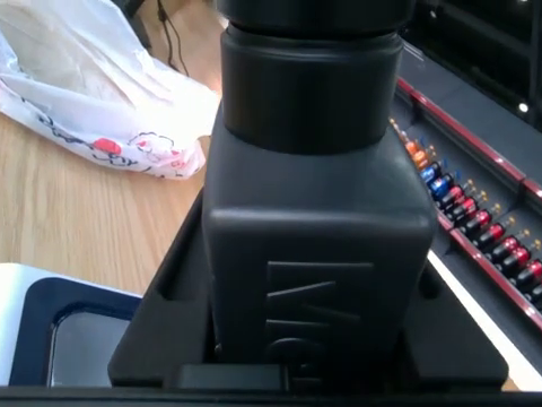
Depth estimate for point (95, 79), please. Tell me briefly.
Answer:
About 45 cm.
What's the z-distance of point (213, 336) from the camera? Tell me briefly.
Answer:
Depth: 8 cm.
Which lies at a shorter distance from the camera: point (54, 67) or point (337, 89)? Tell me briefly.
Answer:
Should be point (337, 89).
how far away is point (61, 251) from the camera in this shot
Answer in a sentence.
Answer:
It's about 23 cm away.
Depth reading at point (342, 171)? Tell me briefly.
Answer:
Close to 7 cm.
